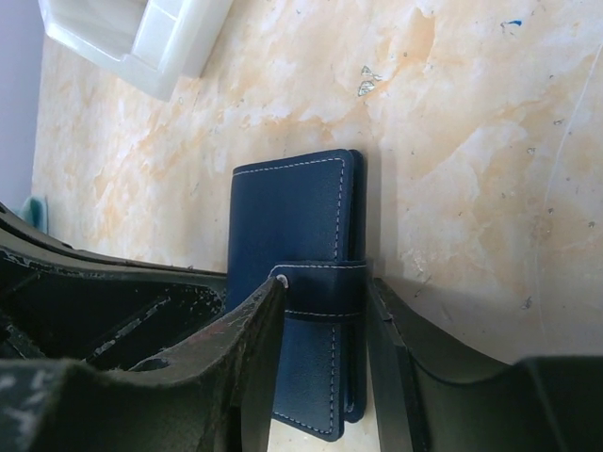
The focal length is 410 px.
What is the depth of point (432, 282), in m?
0.138
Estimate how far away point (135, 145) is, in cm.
33.2
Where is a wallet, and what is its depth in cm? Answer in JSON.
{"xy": [297, 211], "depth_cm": 16.0}
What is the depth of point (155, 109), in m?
0.307
